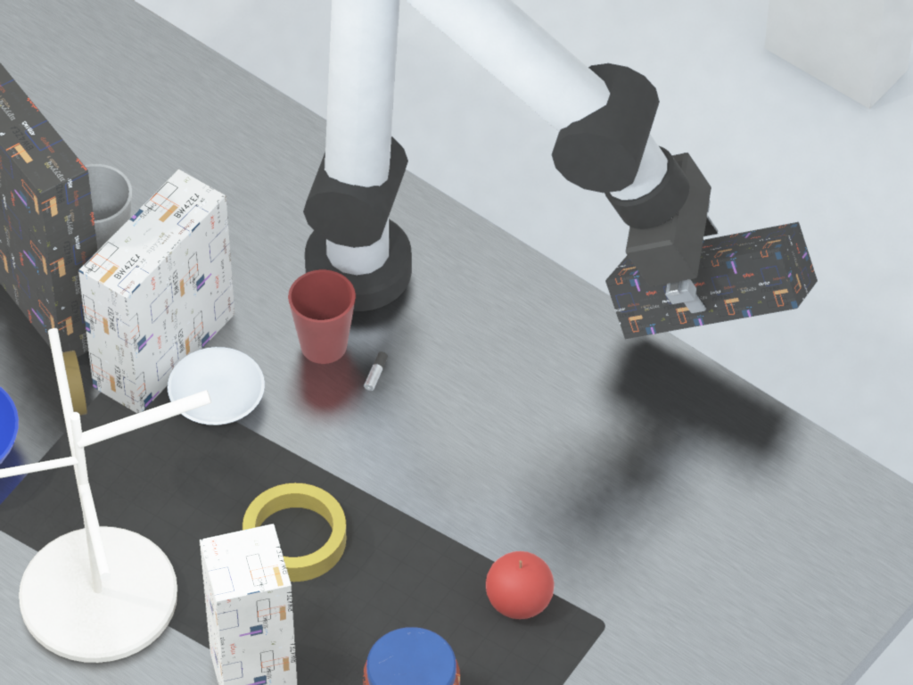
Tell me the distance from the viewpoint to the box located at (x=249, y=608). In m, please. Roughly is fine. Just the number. 3.4
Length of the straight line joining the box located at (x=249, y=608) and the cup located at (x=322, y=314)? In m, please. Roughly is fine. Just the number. 0.5
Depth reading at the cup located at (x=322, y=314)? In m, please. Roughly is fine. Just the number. 3.8
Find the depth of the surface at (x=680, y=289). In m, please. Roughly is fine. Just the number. 3.6
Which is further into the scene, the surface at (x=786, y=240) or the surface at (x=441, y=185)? surface at (x=441, y=185)
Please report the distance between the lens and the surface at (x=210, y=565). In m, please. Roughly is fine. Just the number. 3.4
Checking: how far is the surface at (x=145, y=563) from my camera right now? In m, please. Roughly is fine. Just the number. 3.6
